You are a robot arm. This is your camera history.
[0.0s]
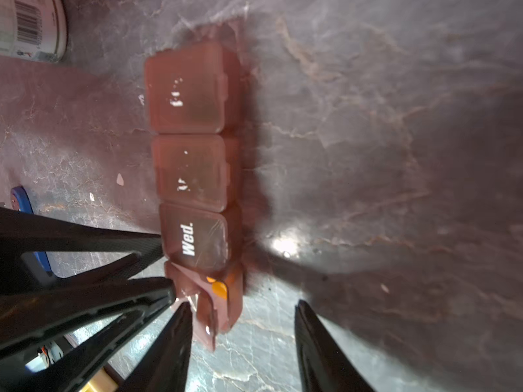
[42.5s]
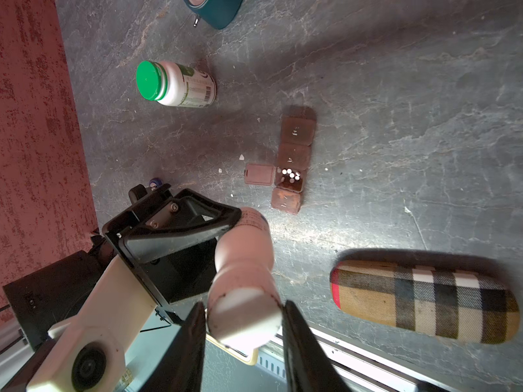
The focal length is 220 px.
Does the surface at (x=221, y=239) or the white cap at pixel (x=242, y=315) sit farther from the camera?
The surface at (x=221, y=239)
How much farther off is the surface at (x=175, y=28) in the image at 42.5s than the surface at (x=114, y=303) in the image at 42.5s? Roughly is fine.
20 centimeters
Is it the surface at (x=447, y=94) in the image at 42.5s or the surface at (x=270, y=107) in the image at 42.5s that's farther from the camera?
The surface at (x=270, y=107) in the image at 42.5s
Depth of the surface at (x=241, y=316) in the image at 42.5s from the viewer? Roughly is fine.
9 centimeters
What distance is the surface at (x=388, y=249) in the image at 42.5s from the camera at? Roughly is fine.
28 centimeters
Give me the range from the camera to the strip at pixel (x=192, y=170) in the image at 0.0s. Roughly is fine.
9 centimeters
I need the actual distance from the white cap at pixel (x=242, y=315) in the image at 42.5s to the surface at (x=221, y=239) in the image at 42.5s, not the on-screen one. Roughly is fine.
5 centimeters
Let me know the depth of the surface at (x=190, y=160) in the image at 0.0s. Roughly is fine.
9 centimeters
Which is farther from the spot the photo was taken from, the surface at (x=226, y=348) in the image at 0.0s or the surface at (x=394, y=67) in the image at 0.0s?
The surface at (x=226, y=348) in the image at 0.0s
